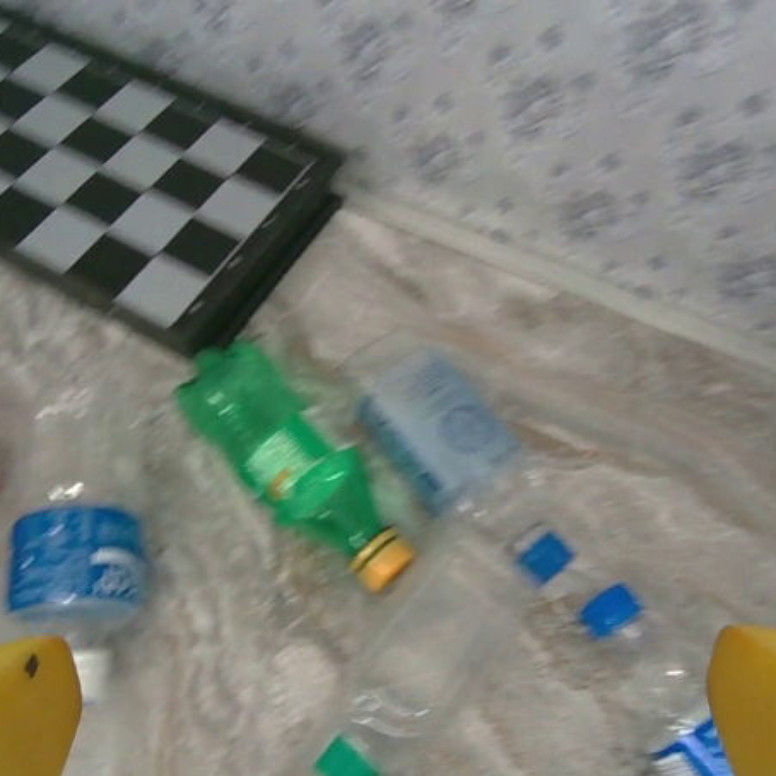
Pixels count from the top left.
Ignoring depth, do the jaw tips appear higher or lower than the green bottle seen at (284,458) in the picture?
Lower.

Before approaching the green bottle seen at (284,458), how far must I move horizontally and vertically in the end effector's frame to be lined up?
Left 5.2 cm, down 9.6 cm.

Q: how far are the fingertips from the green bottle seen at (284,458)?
Roughly 25.5 cm.

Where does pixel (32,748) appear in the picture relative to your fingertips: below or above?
Below.

